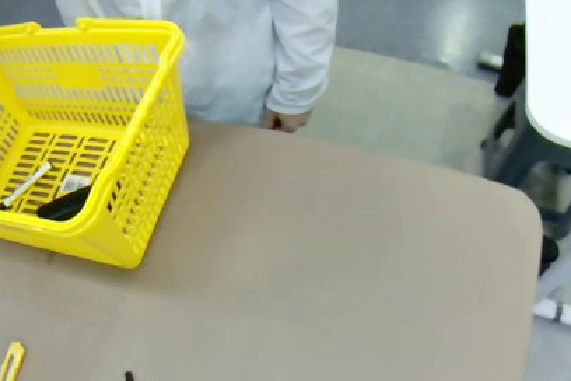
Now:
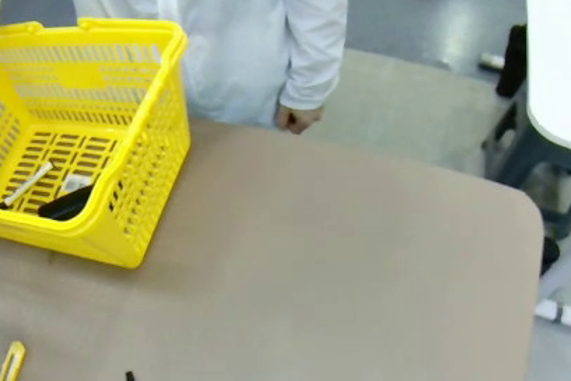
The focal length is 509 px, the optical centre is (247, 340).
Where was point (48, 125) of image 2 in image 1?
[46, 125]
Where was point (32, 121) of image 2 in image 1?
[31, 121]
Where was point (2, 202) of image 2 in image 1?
[1, 203]
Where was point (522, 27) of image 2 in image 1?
[521, 26]
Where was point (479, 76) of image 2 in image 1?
[478, 75]
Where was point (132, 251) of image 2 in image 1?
[131, 251]
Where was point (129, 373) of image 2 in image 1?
[128, 373]
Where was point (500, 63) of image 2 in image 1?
[499, 63]
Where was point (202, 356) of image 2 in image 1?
[200, 356]
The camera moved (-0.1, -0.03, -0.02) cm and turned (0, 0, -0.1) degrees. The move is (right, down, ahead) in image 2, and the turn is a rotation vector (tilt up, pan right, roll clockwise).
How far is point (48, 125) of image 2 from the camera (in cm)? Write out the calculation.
In image 1: (46, 125)
Lens distortion: too large to triangulate
Depth by eye ≈ 66.8 cm
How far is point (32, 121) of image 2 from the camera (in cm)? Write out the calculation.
In image 1: (31, 121)
Lens distortion: too large to triangulate
Depth by eye ≈ 66.6 cm
